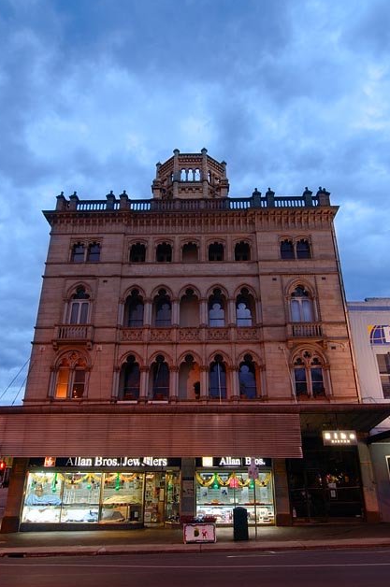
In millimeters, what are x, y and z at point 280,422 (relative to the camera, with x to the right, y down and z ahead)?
(4107, 6205, 20545)

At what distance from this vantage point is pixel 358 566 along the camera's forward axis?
11.5 meters

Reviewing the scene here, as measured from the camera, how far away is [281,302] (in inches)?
1047

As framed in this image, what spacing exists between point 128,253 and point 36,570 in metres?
19.8

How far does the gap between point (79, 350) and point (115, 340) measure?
226 centimetres

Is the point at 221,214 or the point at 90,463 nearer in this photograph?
the point at 90,463

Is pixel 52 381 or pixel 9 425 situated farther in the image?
pixel 52 381

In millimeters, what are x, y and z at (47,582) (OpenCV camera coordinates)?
(-3579, 7000, 10253)

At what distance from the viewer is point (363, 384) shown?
25.5 metres

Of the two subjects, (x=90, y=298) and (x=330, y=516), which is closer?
(x=330, y=516)

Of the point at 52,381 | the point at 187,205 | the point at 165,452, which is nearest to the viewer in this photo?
the point at 165,452

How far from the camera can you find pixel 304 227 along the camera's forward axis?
28968 mm

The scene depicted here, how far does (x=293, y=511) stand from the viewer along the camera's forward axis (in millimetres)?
22574

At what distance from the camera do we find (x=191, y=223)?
29.3m

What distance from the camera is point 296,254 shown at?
2828 centimetres

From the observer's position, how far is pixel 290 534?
19.1 metres

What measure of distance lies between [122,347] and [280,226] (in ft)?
43.7

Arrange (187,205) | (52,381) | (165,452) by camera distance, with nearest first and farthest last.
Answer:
(165,452) → (52,381) → (187,205)

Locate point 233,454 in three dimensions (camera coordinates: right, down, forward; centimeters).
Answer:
(180, 758, 2000)

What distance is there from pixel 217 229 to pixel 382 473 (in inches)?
699

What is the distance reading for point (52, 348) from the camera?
25602mm

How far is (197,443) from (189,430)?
0.72m

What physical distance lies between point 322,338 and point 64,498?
16846 mm
